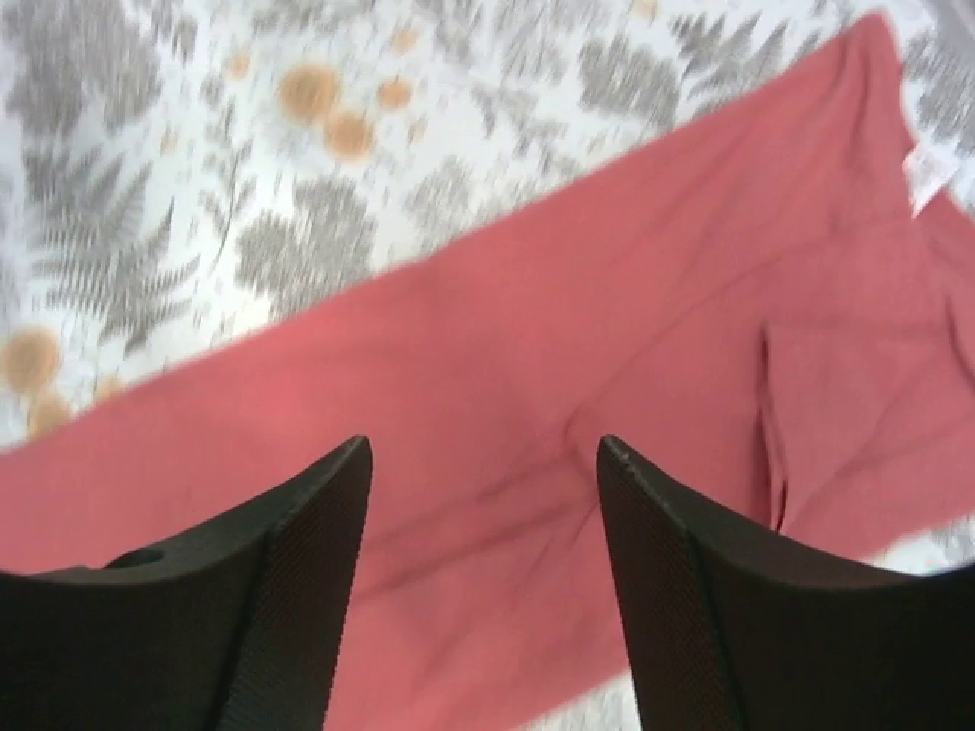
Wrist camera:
**By how much, and which way, is the cloth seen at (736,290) off to the side of the gripper?**
Right: 5.5 in

**how far in front of the tool tip is the cloth, along the approach**
6.6 in

